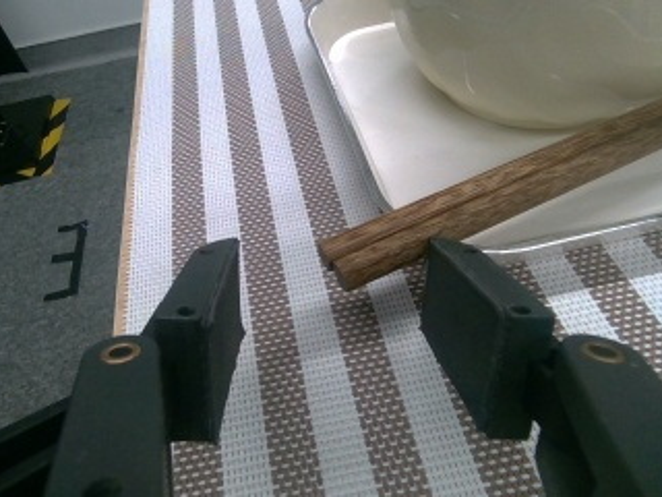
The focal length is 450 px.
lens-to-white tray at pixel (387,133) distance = 168 mm.
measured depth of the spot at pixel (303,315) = 128 mm.
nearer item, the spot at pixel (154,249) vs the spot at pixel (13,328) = The spot at pixel (154,249).
